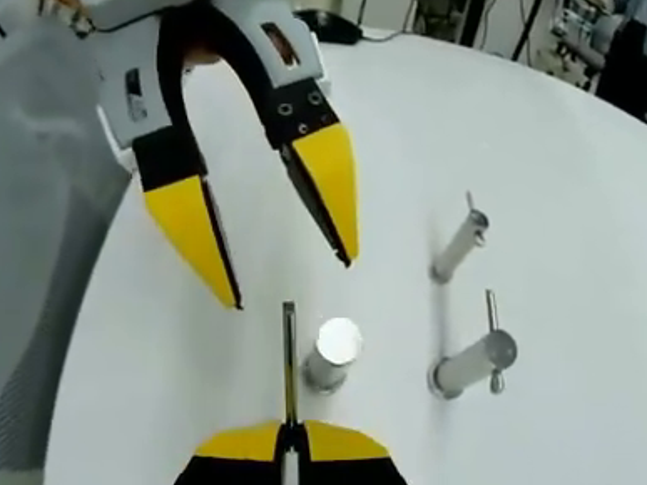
The 3D distance between the surface at (440, 189) and the surface at (350, 336) comes to 184mm.
Depth comparison of the surface at (440, 189) and the surface at (283, 96): the farther is the surface at (440, 189).
Weighing the surface at (500, 410) against the surface at (196, 189) for camera distance, the nearer is the surface at (196, 189).
The image puts the surface at (350, 336) at a depth of 139mm.
The image puts the surface at (275, 268) at a depth of 225mm.
The estimated depth of the surface at (437, 67) from the camera is 409mm.
